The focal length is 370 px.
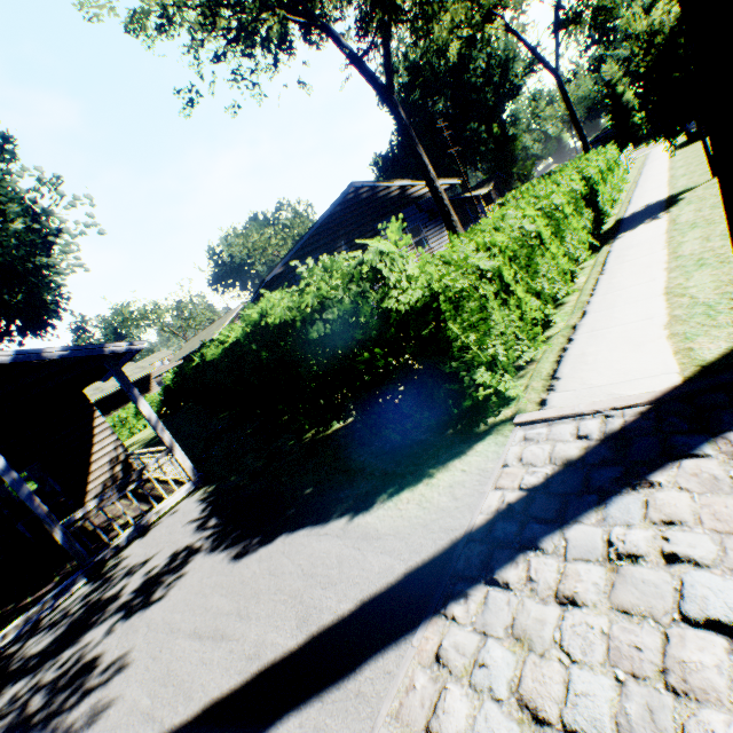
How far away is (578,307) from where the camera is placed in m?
6.89

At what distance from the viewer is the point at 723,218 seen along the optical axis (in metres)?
7.34

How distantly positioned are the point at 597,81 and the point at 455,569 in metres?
96.4

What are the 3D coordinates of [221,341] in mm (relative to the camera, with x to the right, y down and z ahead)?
(-3941, -670, 9969)

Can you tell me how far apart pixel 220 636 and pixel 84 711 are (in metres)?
1.66

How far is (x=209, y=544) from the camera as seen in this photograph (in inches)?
235

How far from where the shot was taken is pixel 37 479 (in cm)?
1795

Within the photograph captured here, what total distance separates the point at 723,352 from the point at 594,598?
3.12 metres

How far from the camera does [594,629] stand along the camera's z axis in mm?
2240

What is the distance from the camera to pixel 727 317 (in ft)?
14.1

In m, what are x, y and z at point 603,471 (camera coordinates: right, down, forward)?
(2.12, 0.94, 3.29)

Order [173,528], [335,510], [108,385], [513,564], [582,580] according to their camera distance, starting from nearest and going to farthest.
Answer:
[582,580], [513,564], [335,510], [173,528], [108,385]

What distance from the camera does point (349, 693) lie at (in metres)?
2.68

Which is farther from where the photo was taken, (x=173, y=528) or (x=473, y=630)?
(x=173, y=528)

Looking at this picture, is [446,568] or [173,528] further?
[173,528]

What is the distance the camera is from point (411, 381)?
5.08 m

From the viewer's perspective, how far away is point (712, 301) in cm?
477

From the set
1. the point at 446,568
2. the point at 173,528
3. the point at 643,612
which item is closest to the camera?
the point at 643,612

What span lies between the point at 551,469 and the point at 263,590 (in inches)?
136

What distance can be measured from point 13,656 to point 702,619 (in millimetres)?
9008

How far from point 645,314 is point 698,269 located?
4.87 feet

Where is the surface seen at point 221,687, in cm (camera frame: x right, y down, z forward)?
(-130, 289, 330)

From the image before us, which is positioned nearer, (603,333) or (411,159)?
(603,333)
